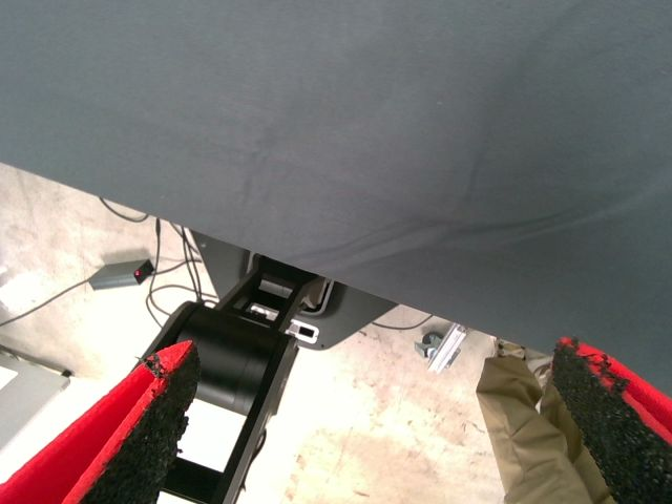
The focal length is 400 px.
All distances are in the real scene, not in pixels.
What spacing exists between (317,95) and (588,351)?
0.181 metres

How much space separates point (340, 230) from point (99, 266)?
1622 mm

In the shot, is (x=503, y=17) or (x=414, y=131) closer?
(x=503, y=17)

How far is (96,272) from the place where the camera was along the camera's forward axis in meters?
1.527

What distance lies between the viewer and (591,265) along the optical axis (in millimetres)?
242

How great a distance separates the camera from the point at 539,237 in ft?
0.783

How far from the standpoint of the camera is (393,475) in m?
1.903

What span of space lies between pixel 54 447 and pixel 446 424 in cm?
181.9

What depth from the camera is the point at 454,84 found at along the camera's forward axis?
20.7cm

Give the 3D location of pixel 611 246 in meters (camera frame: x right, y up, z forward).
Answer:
(0.158, 0.000, 0.234)

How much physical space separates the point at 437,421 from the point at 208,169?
168.5 centimetres

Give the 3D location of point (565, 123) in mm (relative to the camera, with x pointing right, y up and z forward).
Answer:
(116, 64, 207)

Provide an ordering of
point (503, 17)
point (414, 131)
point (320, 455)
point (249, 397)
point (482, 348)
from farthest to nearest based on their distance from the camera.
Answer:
1. point (320, 455)
2. point (482, 348)
3. point (249, 397)
4. point (414, 131)
5. point (503, 17)

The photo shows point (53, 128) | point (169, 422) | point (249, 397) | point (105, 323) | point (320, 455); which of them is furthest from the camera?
point (320, 455)

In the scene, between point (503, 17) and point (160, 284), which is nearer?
point (503, 17)

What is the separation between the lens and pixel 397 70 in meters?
0.209

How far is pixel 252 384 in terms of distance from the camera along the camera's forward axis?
0.535 metres

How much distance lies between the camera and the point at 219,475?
0.490m

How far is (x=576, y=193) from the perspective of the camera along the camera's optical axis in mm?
222

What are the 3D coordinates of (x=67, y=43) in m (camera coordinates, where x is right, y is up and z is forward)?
(-0.155, 0.114, 0.225)

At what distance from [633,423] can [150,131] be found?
262 mm

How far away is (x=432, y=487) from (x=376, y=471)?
0.274m

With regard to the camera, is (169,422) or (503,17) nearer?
(169,422)
